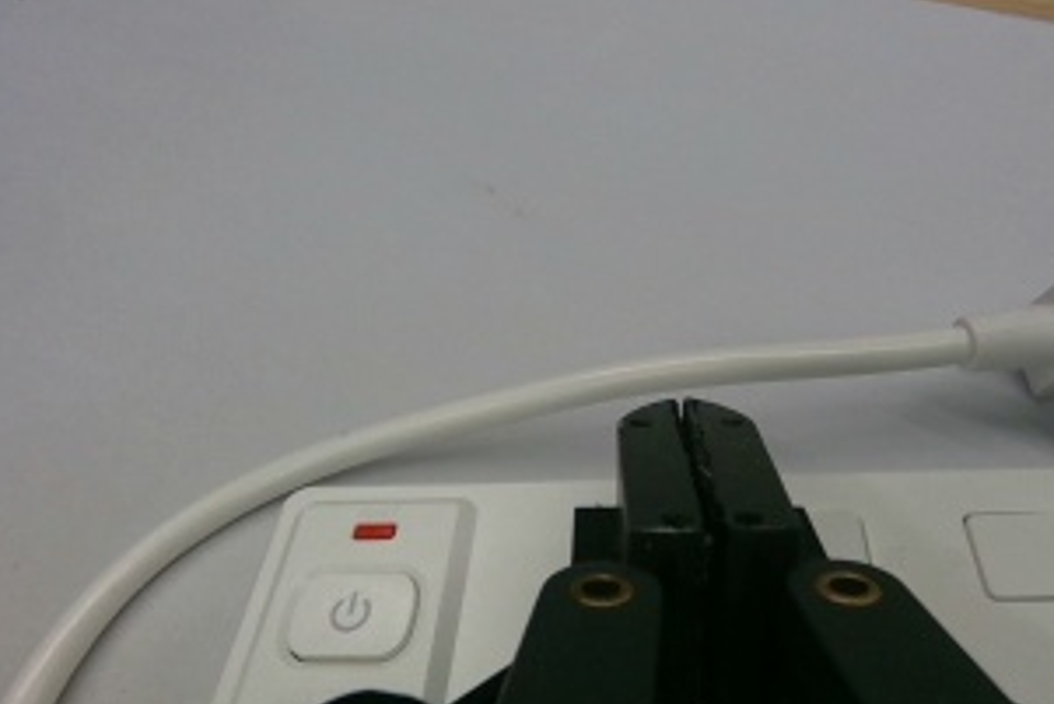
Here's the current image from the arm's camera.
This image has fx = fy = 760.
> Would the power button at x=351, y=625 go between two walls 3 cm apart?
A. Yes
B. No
A.
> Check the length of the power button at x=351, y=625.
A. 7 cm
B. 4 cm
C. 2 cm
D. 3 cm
C.
